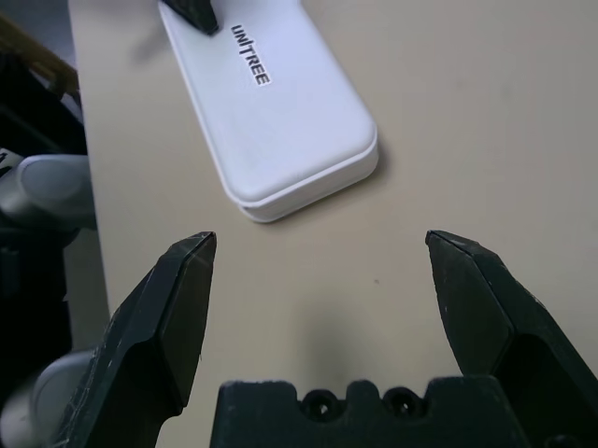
<question>What distance is there between pixel 389,304 and the pencil case at 281,112? Round it. Tell me briefly.</question>
<answer>Around 12 centimeters, point to point.</answer>
<question>Measured from the camera, is pixel 188,324 farther than the pencil case at 281,112? Reply YES or NO.</question>
<answer>NO</answer>
<question>So how far is pixel 265,120 from pixel 462,313? Round it. Tell me briefly.</question>
<answer>Approximately 15 centimeters.</answer>
<question>How big is the depth gap between pixel 265,120 and pixel 462,313? Round it. Tell me briefly.</question>
<answer>Close to 11 centimeters.</answer>
<question>In terms of depth, which comes first from the camera: pixel 561,391 or pixel 389,304? Tell me briefly.</question>
<answer>Pixel 561,391, by the look of it.</answer>
<question>Please report the distance between the lens and pixel 121,36. Round it. Tell me briefly.</question>
<answer>Its depth is about 29 centimeters.</answer>
<question>Find the depth of pixel 113,122. Round it. Tell me briefly.</question>
<answer>About 26 centimeters from the camera.</answer>
<question>Measure pixel 561,391 to pixel 121,36, straight line. Round it. Tell me briefly.</question>
<answer>It's about 34 centimeters.</answer>
